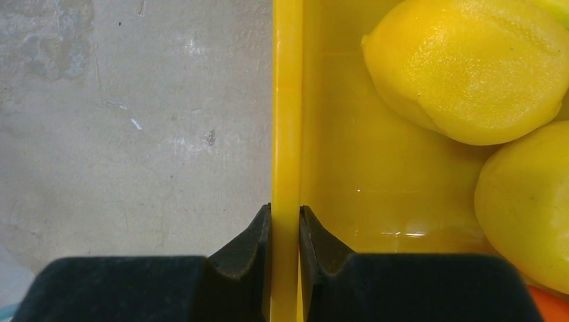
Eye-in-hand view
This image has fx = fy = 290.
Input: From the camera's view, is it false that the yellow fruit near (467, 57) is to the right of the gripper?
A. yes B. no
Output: B
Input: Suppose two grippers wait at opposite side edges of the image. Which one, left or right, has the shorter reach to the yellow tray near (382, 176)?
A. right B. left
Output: A
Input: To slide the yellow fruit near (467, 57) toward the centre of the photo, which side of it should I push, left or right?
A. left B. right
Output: B
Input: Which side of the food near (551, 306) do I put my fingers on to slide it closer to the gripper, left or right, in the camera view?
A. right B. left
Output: A
